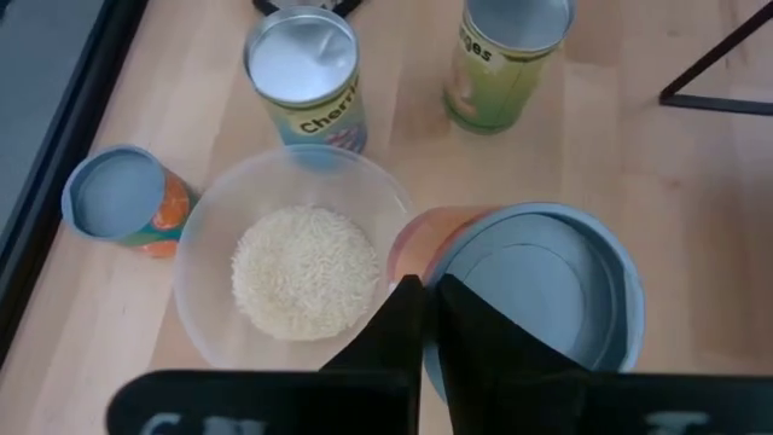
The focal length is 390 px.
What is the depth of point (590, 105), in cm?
33.0
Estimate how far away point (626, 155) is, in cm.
31.6
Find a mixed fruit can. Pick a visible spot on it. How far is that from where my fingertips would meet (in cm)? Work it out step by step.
Where the fingertips would meet: pixel (426, 290), depth ~ 11.0 cm
Mixed fruit can: pixel (127, 199), depth ~ 25.1 cm
Forward = object depth - fingertip depth = 25.1 - 11.0 = 14.1 cm
Right of the fingertips ~ -18.0 cm
Down from the fingertips ~ -3.3 cm
Distance = sqrt(forward**2 + right**2 + down**2) = sqrt(14.1**2 + (-18.0)**2 + (-3.3)**2) = 23.1 cm
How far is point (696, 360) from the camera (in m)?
0.272
